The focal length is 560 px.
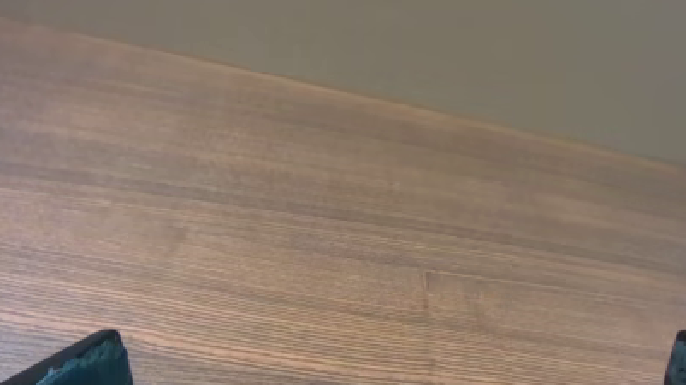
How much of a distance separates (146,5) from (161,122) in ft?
0.55

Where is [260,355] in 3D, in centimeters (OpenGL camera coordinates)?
(-4.3, -8.7, -31.0)

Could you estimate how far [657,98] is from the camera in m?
0.60

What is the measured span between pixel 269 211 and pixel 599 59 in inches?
15.92

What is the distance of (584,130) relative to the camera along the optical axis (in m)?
0.63

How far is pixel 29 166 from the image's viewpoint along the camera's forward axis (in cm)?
40.5

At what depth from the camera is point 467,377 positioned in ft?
1.06

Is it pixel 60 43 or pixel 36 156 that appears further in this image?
pixel 60 43

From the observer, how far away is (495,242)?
1.437 feet

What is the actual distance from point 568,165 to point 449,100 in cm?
15.1

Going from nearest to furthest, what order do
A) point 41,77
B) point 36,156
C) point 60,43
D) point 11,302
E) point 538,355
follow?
point 11,302 → point 538,355 → point 36,156 → point 41,77 → point 60,43

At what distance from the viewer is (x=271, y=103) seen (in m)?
0.56

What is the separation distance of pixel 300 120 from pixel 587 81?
325 mm

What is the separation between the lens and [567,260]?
1.432ft

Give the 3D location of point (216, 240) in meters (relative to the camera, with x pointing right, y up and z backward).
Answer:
(-0.082, -0.031, -0.379)

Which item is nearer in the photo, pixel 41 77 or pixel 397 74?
pixel 41 77

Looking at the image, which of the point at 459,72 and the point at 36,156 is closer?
the point at 36,156

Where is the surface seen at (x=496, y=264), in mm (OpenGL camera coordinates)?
(117, -54, -415)

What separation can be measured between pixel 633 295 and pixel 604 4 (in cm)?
30.7

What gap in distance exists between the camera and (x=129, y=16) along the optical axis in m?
0.59

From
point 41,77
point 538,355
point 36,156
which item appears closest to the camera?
point 538,355

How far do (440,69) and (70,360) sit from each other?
0.56 metres

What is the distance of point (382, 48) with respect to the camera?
0.59 metres
